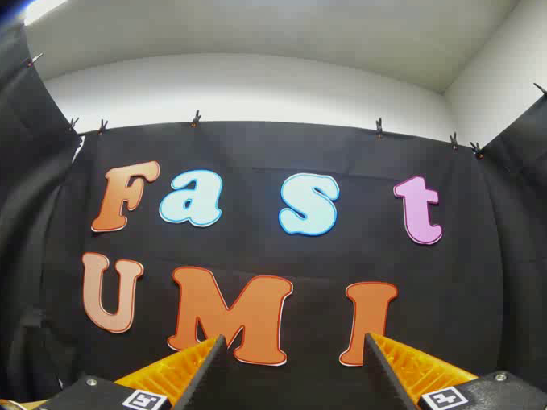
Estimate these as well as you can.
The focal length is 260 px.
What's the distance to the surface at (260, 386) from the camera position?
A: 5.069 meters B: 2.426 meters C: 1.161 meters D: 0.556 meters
D: 0.556 meters
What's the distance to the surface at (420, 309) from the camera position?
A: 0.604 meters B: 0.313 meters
A: 0.604 meters
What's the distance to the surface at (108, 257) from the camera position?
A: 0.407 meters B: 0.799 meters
B: 0.799 meters
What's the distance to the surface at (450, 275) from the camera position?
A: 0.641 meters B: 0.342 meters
A: 0.641 meters
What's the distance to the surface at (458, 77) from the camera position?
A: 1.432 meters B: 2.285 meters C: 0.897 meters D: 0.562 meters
A: 1.432 meters
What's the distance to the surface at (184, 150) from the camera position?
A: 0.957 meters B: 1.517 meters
A: 0.957 meters
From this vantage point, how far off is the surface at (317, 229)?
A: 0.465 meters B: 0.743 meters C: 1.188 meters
B: 0.743 meters
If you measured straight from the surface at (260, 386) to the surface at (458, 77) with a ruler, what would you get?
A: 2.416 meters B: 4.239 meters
A: 2.416 meters
